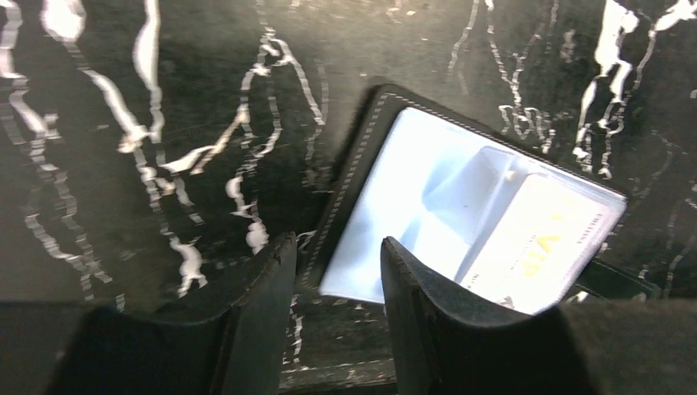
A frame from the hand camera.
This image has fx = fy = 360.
After exchanging the two side halves of this picture, would the left half contain the pale credit card at (550,232)? yes
To move the pale credit card at (550,232) toward the middle of the image, do I slide it left or right? left
